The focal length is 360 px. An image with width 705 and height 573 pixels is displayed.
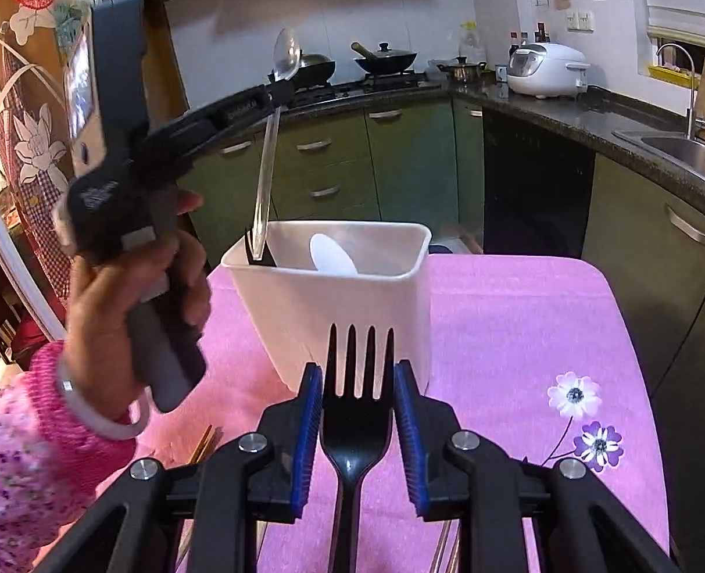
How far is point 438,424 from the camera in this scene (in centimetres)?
8.8

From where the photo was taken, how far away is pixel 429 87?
1.39m

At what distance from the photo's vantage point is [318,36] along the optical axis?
157.6cm

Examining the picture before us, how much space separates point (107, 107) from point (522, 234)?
126.3cm

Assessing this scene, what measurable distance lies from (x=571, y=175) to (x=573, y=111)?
0.27 m

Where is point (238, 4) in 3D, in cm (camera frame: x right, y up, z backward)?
(-60.6, 150.2, -139.6)

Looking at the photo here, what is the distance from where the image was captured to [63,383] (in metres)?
0.14

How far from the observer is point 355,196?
159.7 centimetres

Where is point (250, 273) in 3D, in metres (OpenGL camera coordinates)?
(-0.069, 0.009, -0.236)

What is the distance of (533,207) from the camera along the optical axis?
103.1 cm

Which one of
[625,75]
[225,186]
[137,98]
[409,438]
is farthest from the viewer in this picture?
[225,186]

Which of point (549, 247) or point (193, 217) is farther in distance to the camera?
point (193, 217)

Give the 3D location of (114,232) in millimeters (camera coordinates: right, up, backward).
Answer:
(-111, 25, -139)

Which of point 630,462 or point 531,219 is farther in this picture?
point 531,219

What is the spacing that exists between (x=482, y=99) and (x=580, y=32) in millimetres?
640

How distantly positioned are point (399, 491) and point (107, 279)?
0.799 feet

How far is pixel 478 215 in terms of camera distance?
151.0 centimetres

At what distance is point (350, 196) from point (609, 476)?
4.972 ft

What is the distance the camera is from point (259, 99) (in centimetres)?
15.5

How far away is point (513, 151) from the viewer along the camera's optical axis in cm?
104.9

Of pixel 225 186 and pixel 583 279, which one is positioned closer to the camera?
pixel 583 279

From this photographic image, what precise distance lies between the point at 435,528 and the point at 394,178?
152.0cm

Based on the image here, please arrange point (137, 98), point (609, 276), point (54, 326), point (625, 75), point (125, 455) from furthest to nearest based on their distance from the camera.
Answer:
point (625, 75), point (609, 276), point (54, 326), point (125, 455), point (137, 98)
